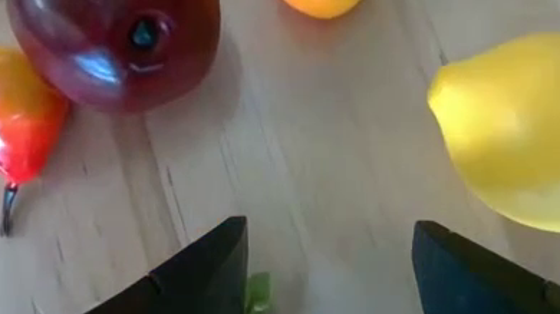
### Depth to the dark maroon fruit at (114, 5), please. In cm, please. No need to be exact.
10 centimetres

### How far is pixel (494, 212) from me, looking through this camera (cm)? No need to be exact.
12 centimetres

### What's the z-distance of pixel (543, 111) from the camera (cm)? No need to be exact.
9 centimetres

### depth of pixel (431, 237)
In cm, please. No need to be exact.
9 centimetres

### Could you tell me how far apart the dark maroon fruit at (114, 5) and pixel (20, 204) really are (cm)? No need to be exact.
7 centimetres

